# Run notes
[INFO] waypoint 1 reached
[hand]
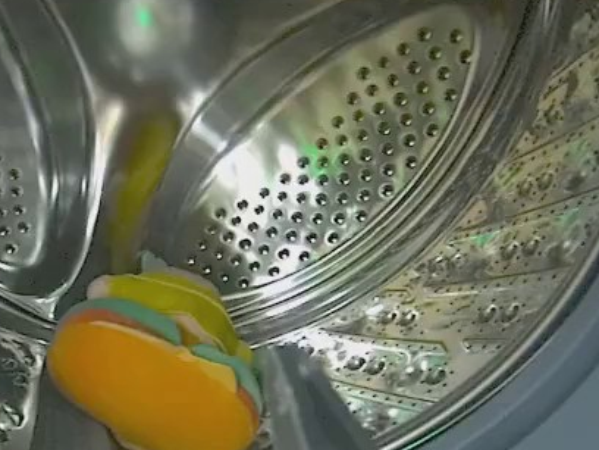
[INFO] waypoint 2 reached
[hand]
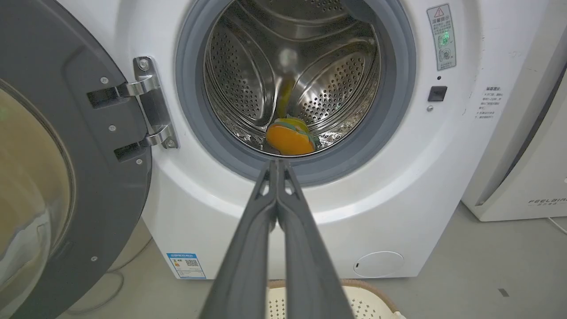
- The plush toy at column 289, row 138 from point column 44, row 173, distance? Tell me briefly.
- About 473 millimetres, straight-line.
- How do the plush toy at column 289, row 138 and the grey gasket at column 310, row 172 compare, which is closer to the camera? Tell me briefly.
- The grey gasket, by the look of it.
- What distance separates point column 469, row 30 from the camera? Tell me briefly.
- Looks like 257 millimetres.
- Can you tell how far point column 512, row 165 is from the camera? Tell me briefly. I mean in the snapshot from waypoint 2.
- It's roughly 577 millimetres from the lens.
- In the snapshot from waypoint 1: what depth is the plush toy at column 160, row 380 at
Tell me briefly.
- About 435 millimetres.
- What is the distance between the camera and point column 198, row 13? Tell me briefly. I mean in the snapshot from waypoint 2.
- 264 millimetres, roughly.
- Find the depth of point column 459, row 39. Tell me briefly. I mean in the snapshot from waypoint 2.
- 268 millimetres from the camera.
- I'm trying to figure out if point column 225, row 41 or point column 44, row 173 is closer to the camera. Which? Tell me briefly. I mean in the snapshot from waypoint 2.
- Closer: point column 44, row 173
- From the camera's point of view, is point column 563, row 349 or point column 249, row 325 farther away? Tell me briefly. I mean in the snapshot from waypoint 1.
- Point column 249, row 325, I'd say.
